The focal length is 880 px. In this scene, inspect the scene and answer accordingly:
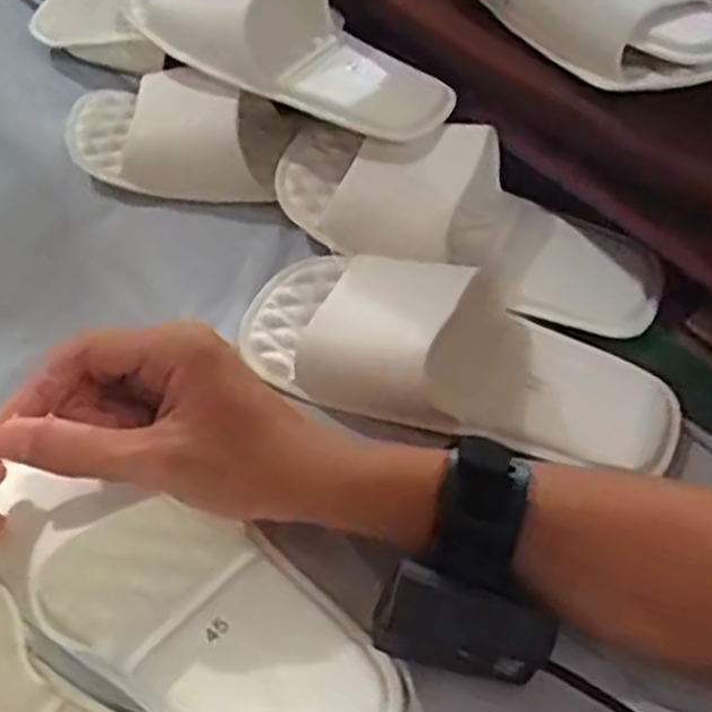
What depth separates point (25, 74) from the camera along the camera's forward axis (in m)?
0.635

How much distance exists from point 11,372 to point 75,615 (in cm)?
15.3

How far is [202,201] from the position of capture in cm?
55.0

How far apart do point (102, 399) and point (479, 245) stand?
23.4 centimetres

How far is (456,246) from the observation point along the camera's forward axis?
496 millimetres

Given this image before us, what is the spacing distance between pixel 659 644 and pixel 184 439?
0.214 meters

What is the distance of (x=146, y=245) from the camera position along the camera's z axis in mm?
525

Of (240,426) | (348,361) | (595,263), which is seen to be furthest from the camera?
(595,263)

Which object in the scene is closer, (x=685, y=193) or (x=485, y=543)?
(x=485, y=543)

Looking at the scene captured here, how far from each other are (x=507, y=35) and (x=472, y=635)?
33.5 centimetres

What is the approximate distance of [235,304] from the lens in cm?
50.2

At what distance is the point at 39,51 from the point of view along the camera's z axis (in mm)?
639

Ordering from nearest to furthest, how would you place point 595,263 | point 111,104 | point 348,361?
point 348,361 < point 595,263 < point 111,104

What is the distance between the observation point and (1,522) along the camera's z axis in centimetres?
36.6

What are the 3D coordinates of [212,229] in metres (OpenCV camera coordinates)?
(-0.087, -0.077, 0.540)

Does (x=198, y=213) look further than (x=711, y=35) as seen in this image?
Yes

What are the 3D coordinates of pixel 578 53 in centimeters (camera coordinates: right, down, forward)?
(11.9, -16.2, 46.3)

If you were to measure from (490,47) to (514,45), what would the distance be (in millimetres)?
17

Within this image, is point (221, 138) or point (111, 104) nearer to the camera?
point (221, 138)

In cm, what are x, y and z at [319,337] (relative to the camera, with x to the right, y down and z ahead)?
(-1.9, -1.0, 45.7)

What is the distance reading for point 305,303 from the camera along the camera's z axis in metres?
0.491

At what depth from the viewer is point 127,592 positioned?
0.390 m

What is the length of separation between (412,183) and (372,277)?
0.088 m
